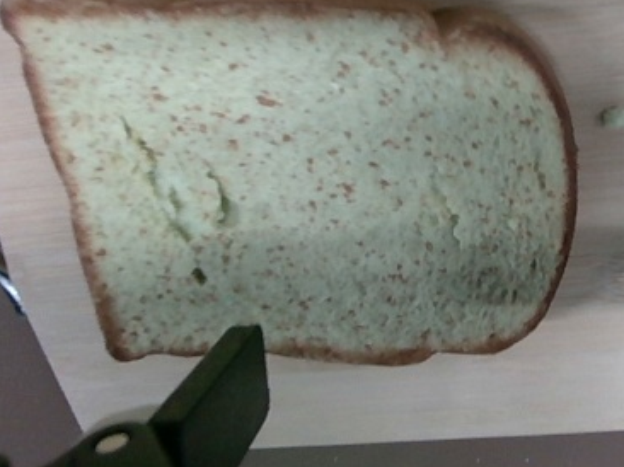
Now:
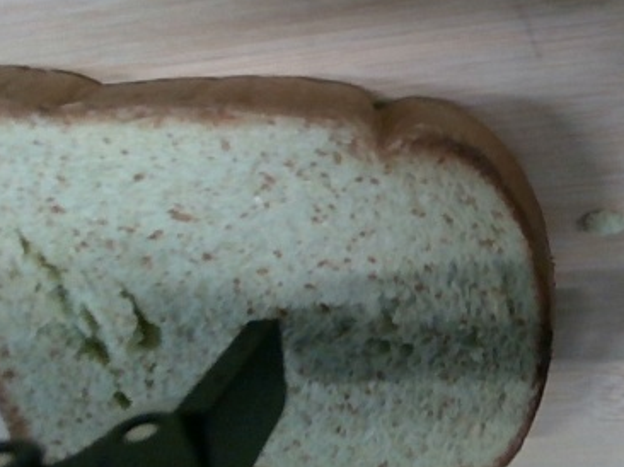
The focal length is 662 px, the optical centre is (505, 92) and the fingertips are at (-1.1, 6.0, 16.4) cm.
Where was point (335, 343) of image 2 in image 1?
[391, 216]
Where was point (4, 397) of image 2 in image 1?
[95, 275]
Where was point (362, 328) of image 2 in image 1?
[415, 201]
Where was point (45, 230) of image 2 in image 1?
[146, 117]
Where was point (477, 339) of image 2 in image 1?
[513, 210]
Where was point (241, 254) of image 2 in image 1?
[316, 136]
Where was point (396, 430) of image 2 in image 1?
[439, 298]
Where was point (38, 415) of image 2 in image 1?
[124, 291]
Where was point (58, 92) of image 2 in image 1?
out of view
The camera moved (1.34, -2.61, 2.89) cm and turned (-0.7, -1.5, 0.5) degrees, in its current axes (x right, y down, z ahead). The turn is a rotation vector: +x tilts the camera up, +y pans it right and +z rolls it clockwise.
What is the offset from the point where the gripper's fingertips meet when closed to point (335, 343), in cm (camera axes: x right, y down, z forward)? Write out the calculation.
Same point in image 1: (391, 216)
Lens distortion: small
With the camera's turn undone = (391, 216) rotated by (0.7, 1.5, -0.5) degrees = (410, 208)
Shift in y = 208 − 343 = -135 px
Pixels from centre = 208 − 92 = 116 px
Depth = (focal length × move down − pixels from centre × move ahead) ÷ shift = (662 × (-2.61) − 116 × 2.89) ÷ (-135) = (-1727.82 − 335.24) ÷ (-135) = -2063.06 ÷ (-135) = 15.3 cm
Right of the camera = (x − centre x) × depth ÷ focal length = (335 − 505) × 15.3 ÷ 662 = -3.9 cm
Down from the camera = (y − centre y) × depth ÷ focal length = (343 − 92) × 15.3 ÷ 662 = 5.8 cm
Offset = (right, down, depth) − fingertips = (-3.9, 5.8, 15.3) − (-1.1, 6.0, 16.4) = (-2.8, -0.2, -1.1) cm
Between the fingers? maybe
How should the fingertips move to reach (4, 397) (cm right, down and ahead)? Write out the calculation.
Same point in image 1: (95, 275)
Lens distortion: small
With the camera's turn undone = (95, 275) rotated by (0.7, 1.5, -0.5) degrees = (121, 267)
Shift in y = 267 − 397 = -130 px
Pixels from centre = 267 − 92 = 175 px
Depth = (focal length × move down − pixels from centre × move ahead) ÷ shift = (662 × (-2.61) − 175 × 2.89) ÷ (-130) = (-1727.82 − 505.75) ÷ (-130) = -2233.57 ÷ (-130) = 17.2 cm
Right of the camera ≈ -13.2 cm
Down from the camera ≈ 8.0 cm
Offset = (right, down, depth) − fingertips = (-13.2, 8.0, 17.2) − (-1.1, 6.0, 16.4) = (-12.1, 2.0, 0.8) cm
Between the fingers? no
